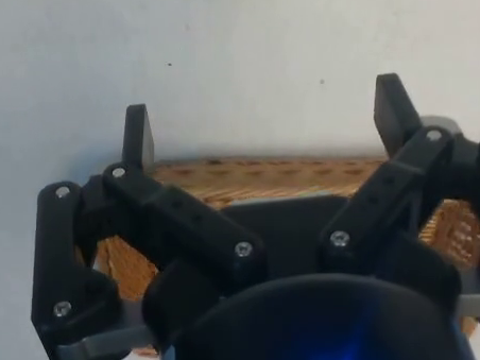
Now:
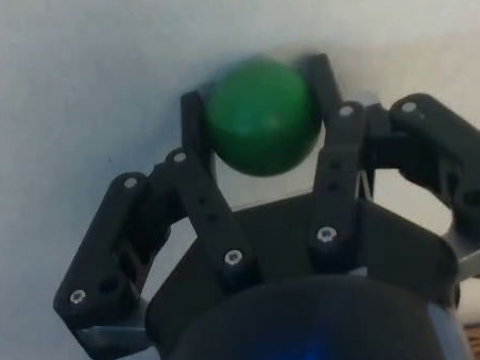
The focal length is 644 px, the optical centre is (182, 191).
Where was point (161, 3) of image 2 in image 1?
out of view
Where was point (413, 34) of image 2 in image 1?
out of view
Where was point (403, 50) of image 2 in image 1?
out of view
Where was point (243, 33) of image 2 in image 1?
out of view
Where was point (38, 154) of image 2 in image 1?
out of view
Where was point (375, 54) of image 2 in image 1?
out of view
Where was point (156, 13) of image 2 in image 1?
out of view
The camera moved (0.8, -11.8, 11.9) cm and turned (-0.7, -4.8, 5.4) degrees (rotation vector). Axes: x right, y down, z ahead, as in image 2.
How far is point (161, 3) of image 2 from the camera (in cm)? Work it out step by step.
Match in image 1: out of view, so can't triangulate
Depth ≈ 23.3 cm
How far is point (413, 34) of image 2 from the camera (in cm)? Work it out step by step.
Match in image 1: out of view, so can't triangulate
Depth ≈ 24.2 cm
